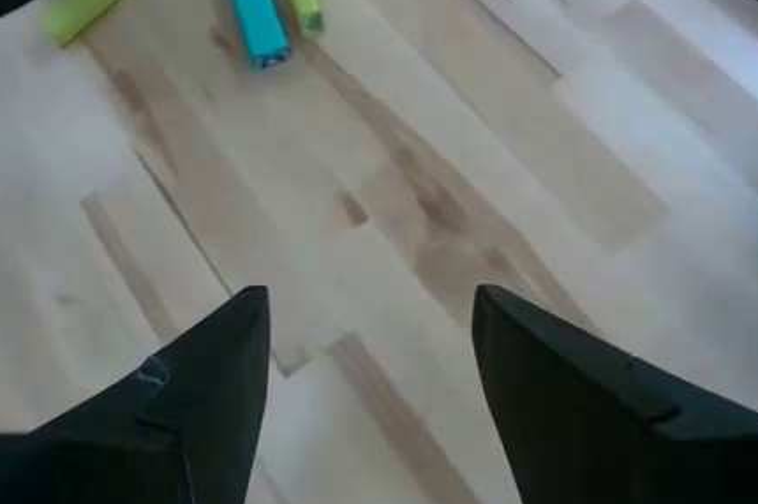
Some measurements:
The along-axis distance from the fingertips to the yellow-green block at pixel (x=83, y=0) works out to 11.9 inches.
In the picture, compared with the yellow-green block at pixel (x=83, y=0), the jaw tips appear lower.
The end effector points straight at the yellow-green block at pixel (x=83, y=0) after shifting 6.8 inches left and 2.3 inches up.
